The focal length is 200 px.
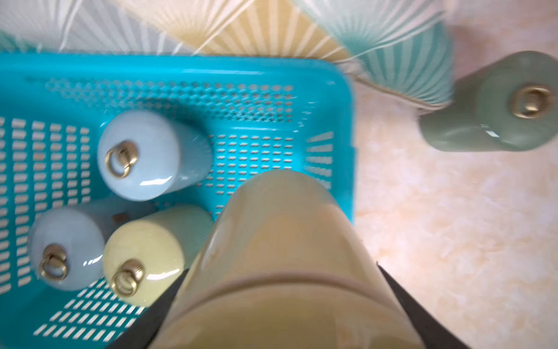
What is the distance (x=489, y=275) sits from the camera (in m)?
0.260

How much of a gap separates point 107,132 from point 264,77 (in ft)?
0.513

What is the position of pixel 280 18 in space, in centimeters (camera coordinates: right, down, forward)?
(0.1, -10.3, 13.9)

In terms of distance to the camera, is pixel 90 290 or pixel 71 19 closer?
pixel 71 19

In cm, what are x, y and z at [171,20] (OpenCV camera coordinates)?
(-8.0, -10.5, 14.5)

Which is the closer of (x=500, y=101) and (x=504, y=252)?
(x=500, y=101)

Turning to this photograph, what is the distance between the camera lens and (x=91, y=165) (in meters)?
0.270

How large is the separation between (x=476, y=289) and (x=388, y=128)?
23.5cm

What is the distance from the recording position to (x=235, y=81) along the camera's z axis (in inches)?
6.75

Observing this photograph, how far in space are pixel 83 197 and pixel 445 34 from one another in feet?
1.386

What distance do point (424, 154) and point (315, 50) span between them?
0.670 ft

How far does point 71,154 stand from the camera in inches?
9.81

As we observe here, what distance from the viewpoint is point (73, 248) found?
18.7 centimetres

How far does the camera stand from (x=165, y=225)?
193 mm

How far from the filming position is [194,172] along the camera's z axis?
0.221m

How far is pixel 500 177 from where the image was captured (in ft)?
0.834

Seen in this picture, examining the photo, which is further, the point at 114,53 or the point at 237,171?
the point at 237,171
